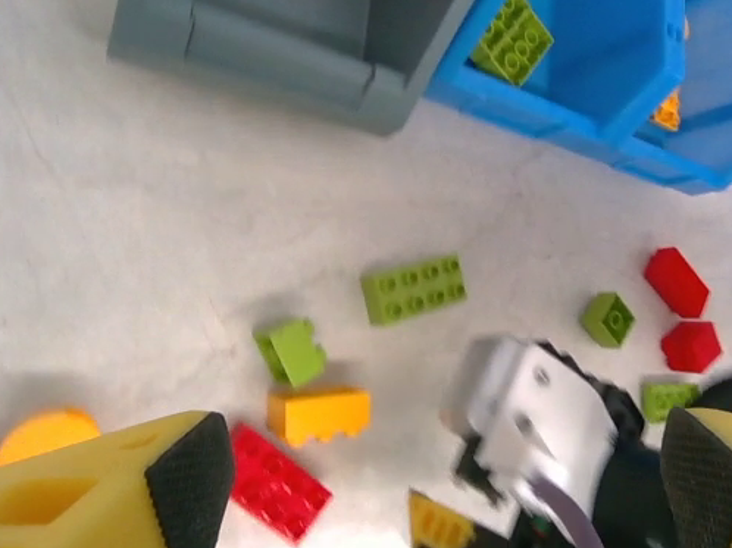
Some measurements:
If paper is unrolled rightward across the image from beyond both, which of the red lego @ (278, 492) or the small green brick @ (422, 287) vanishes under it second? The small green brick.
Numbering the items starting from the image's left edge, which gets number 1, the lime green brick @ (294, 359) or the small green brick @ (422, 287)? The lime green brick.
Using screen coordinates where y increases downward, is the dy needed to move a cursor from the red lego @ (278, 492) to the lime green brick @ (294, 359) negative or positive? Negative.
